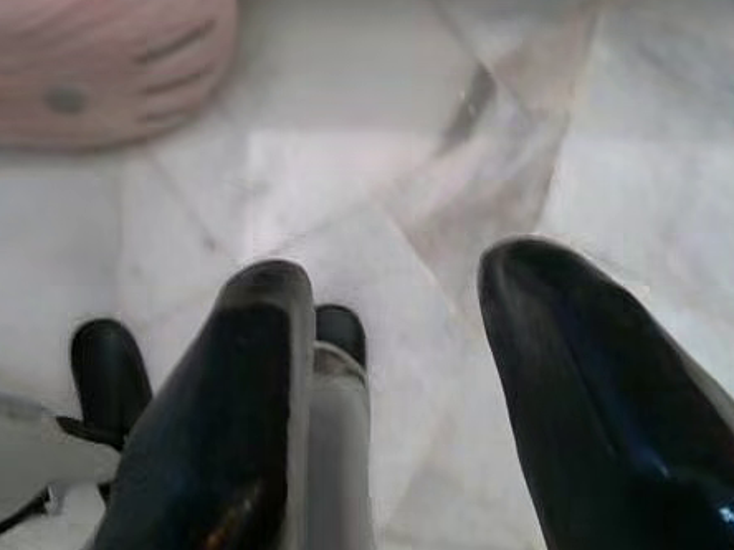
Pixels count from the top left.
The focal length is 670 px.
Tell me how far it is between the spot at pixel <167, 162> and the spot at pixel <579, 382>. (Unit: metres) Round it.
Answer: 0.64
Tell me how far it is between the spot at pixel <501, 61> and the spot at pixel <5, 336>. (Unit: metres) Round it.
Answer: 0.57
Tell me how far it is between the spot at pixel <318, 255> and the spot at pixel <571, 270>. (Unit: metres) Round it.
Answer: 0.59
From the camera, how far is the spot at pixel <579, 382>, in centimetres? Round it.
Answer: 7
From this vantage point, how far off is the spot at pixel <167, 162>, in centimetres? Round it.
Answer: 65
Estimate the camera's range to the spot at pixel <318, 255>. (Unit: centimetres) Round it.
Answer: 66
